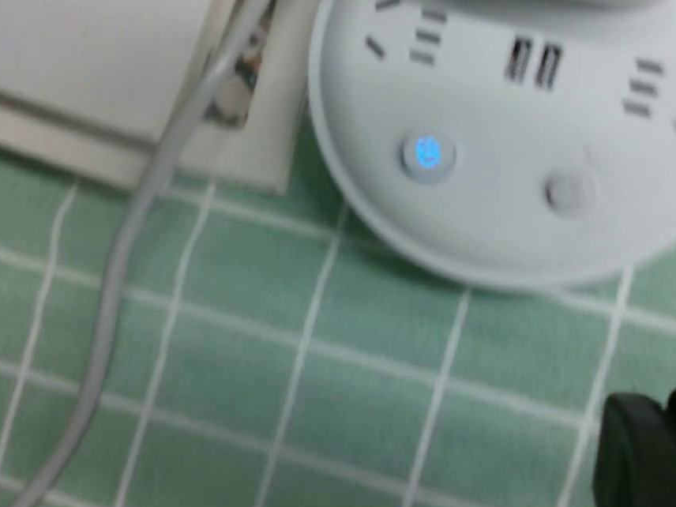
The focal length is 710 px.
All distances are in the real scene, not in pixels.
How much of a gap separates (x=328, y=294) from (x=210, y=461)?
0.071 meters

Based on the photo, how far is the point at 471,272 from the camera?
0.216 m

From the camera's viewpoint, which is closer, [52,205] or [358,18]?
[358,18]

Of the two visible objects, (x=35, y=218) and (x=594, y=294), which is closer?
(x=594, y=294)

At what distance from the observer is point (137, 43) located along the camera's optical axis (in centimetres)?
22.9

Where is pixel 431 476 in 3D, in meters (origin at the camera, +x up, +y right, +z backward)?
(-0.075, 0.031, -0.238)

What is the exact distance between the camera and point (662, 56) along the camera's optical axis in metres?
0.205

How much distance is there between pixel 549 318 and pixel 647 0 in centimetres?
10.2

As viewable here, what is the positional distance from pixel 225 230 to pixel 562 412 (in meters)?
0.131

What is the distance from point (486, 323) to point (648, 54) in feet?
0.320

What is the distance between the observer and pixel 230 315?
25.5 cm

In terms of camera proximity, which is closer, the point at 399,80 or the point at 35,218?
the point at 399,80

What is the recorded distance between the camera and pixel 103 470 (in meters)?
0.261

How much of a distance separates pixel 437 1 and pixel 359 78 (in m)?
0.033

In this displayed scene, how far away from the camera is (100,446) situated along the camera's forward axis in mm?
262

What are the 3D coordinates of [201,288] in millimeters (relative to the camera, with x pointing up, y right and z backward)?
(-12, -48, -257)

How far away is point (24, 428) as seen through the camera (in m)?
0.268

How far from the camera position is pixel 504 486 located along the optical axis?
234 millimetres

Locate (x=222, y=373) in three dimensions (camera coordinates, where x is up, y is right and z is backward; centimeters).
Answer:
(-4.2, -4.0, -25.4)

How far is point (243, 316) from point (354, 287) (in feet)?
0.133

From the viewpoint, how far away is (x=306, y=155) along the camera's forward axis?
0.251 meters
